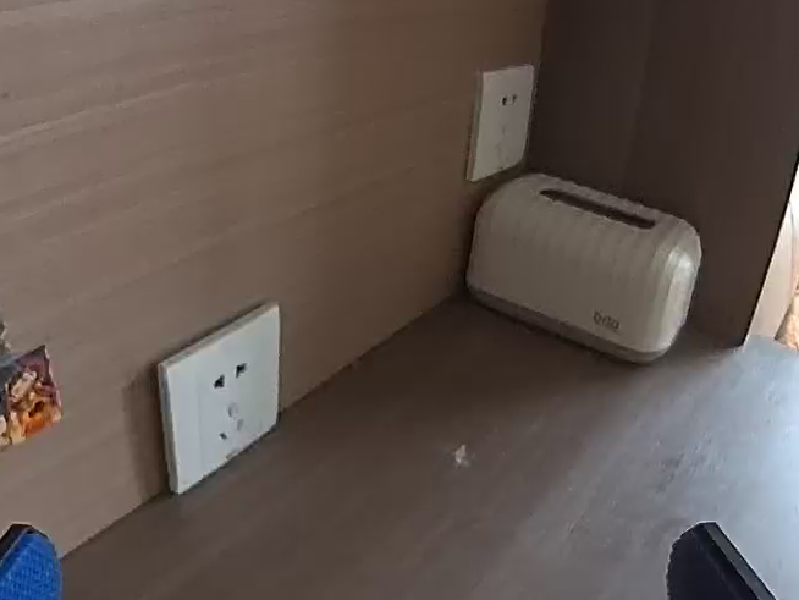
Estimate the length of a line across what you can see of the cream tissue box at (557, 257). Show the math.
Actual size ≈ 17.5 cm
Edges: (474, 230), (690, 302)
Size in the image = √((690 − 474)² + (302 − 230)²) = 228 px
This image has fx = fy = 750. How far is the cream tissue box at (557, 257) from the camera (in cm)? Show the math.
Distance = focal length × actual size ÷ size in the image = 750 × 17.5 ÷ 228 = 57.6 cm
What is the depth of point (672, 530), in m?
0.398
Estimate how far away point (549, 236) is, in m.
0.546
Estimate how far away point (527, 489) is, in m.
0.425
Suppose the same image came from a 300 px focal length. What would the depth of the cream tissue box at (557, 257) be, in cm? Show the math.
Distance = focal length × actual size ÷ size in the image = 300 × 17.5 ÷ 228 = 23.0 cm
